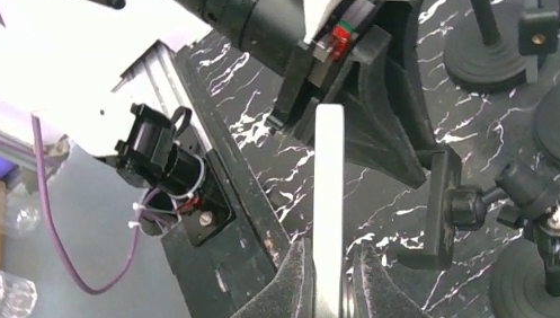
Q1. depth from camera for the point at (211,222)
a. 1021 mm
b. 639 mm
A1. b.

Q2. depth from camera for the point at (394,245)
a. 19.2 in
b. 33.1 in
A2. a.

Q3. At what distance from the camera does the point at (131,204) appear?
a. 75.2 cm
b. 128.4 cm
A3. a.

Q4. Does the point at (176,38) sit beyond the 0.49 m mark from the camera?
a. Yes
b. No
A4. a.

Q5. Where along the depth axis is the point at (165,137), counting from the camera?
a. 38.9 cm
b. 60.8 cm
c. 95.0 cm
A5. b.

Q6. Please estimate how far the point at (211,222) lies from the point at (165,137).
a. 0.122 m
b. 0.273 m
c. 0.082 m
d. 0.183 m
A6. a.

